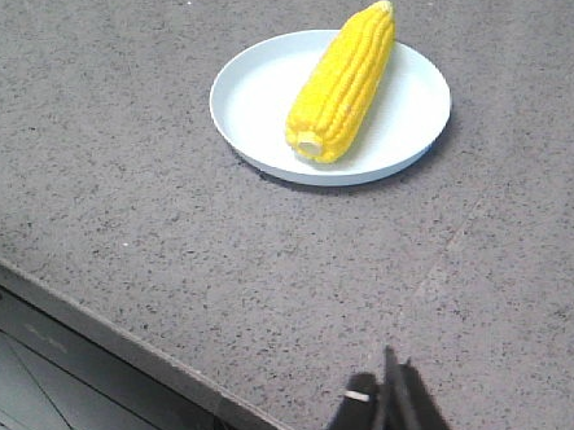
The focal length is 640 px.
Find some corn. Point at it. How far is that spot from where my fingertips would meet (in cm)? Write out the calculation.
Where the fingertips would meet: pixel (392, 420), depth ≈ 11.7 cm
Corn: pixel (341, 65), depth ≈ 46.5 cm
Ahead = object depth − fingertip depth = 46.5 − 11.7 = 34.8 cm
Right of the fingertips ≈ -2.8 cm
Down from the fingertips ≈ -16.3 cm
Total distance = √(ahead² + right² + down²) = √(34.8² + (-2.8)² + (-16.3)²) = 38.5 cm
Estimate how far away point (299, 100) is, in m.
0.450
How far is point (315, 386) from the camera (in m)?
0.350
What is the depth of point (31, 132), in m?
0.479
